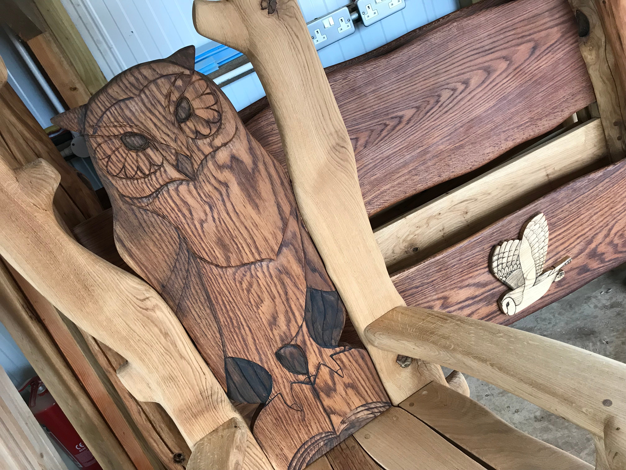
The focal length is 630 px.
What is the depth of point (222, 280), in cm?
114.0
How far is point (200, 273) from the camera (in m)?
1.12
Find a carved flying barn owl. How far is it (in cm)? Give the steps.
Position in the image: (525, 266)
Edge pixels: (511, 314), (540, 212)
Span in the image = sqrt((540 - 511)^2 + (314 - 212)^2) = 106 px
Real span ≈ 25.1 cm
Depth = focal length * real span / span in the image = 630 * 25.1 / 106 = 149.2 cm
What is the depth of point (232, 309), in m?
1.16
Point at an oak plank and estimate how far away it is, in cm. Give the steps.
Position in the image: (491, 195)
Edge pixels: (384, 254), (603, 137)
Span in the image = sqrt((603 - 384)^2 + (254 - 137)^2) = 248 px
Real span ≈ 59.8 cm
Depth = focal length * real span / span in the image = 630 * 59.8 / 248 = 151.9 cm
